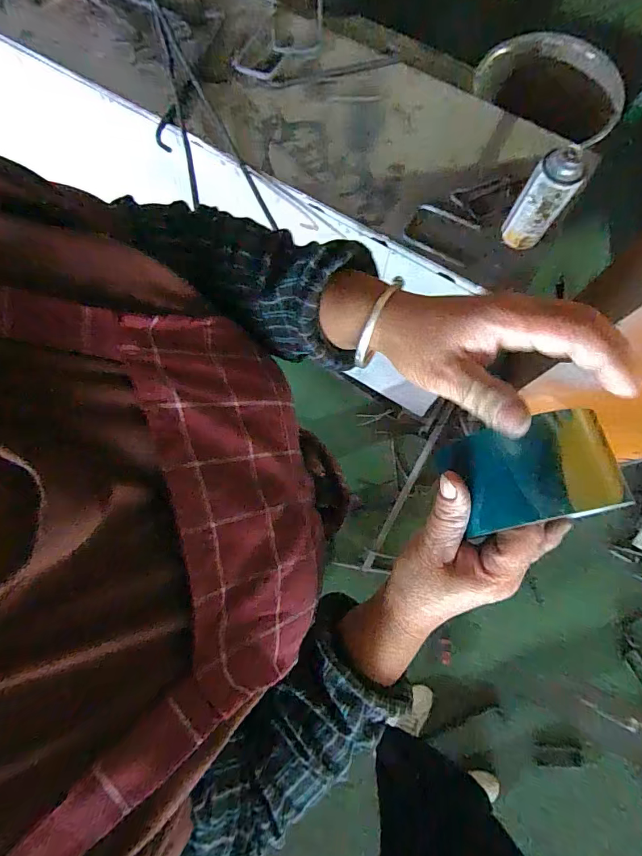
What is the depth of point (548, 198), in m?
0.575
